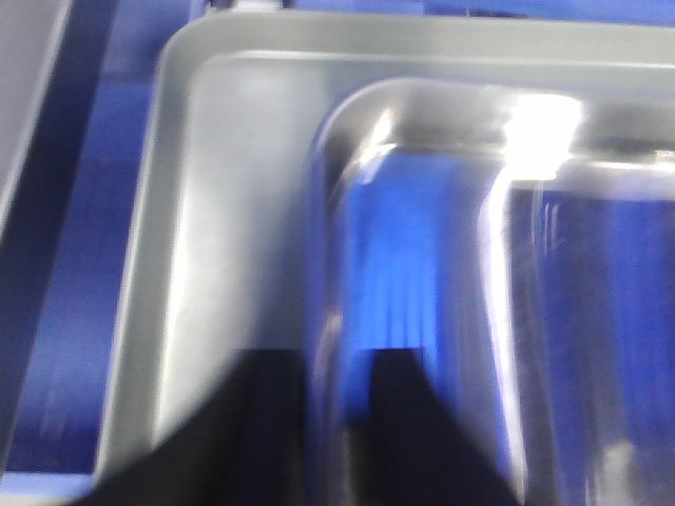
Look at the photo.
(1) Range to pixel <583, 480>?
Solution: 17.0 centimeters
(2) Pixel <162, 480> and pixel <606, 260>: which one is nearer to the camera?
Solution: Pixel <162, 480>
(3) How far from the camera would you say pixel <474, 451> is?
Solution: 7.1 centimeters
(4) the depth at pixel <317, 172>?
Solution: 17.5 centimeters
(5) What's the camera depth reading for pixel <219, 283>?
Solution: 17.7 centimeters
(6) What's the range from the camera to pixel <631, 307>?
Solution: 19.0 centimeters
